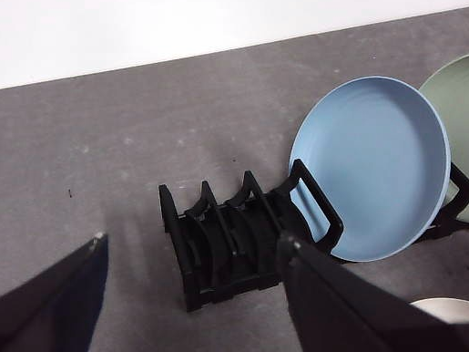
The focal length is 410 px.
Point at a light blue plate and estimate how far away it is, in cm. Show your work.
Position in the image: (372, 141)
Opposite edges: (337, 86), (412, 241)
Apparent size = sqrt((412 - 337)^2 + (241 - 86)^2) = 172 px
Real size ≈ 19.4 cm
Depth = focal length * real size / apparent size = 410 * 19.4 / 172 = 46.2 cm
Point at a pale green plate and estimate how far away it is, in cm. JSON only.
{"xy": [451, 89], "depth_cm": 51.7}
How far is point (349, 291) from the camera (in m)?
0.077
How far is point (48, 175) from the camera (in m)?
0.603
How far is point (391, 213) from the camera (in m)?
0.434
